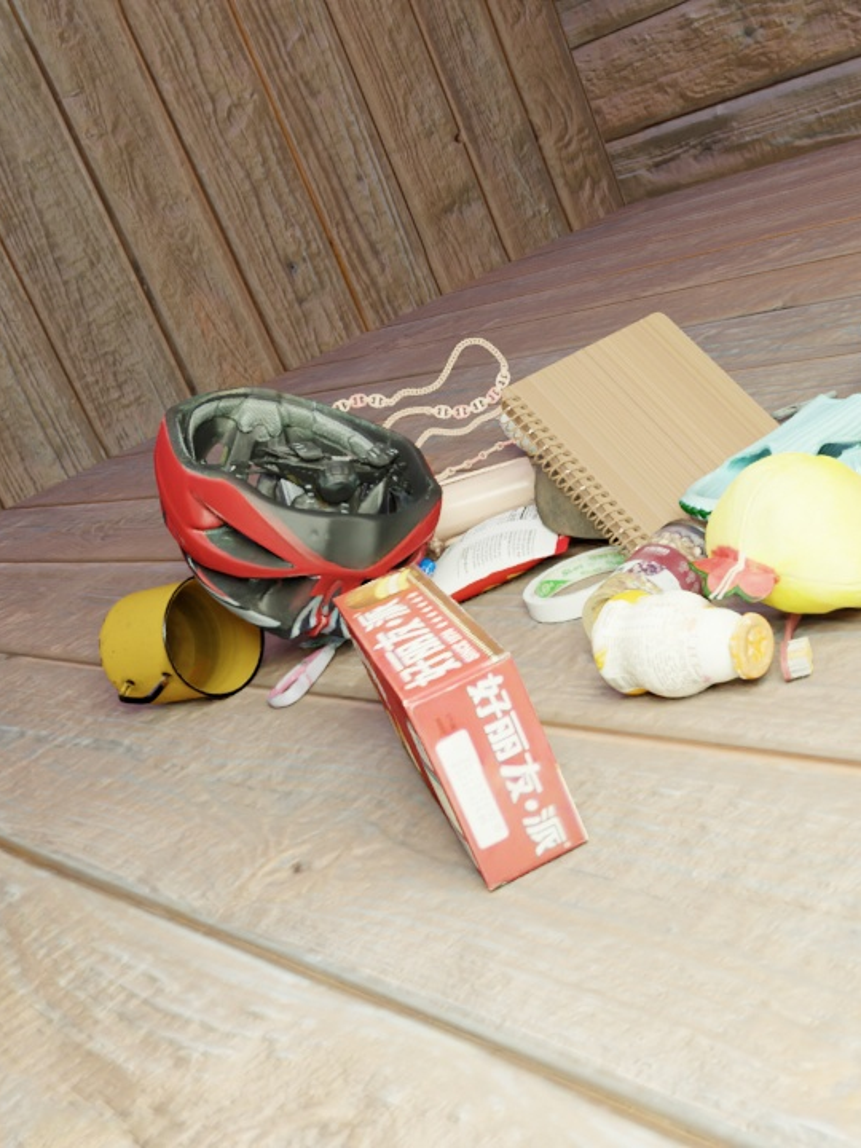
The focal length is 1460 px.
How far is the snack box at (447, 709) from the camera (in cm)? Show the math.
Edge pixels: (391, 573), (537, 868)
Actual size ≈ 18.5 cm
Apparent size = √((537 - 391)² + (868 - 573)²) = 329 px
Depth = focal length × actual size / apparent size = 1460 × 18.5 / 329 = 82.1 cm
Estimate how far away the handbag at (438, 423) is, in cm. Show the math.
Edge pixels: (351, 394), (439, 553)
Actual size ≈ 16.2 cm
Apparent size = √((439 - 351)² + (553 - 394)²) = 182 px
Depth = focal length × actual size / apparent size = 1460 × 16.2 / 182 = 130.0 cm
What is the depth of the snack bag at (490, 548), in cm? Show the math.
Edge pixels: (434, 583), (545, 525)
Actual size ≈ 10.2 cm
Apparent size = √((545 - 434)² + (583 - 525)²) = 125 px
Depth = focal length × actual size / apparent size = 1460 × 10.2 / 125 = 119.1 cm
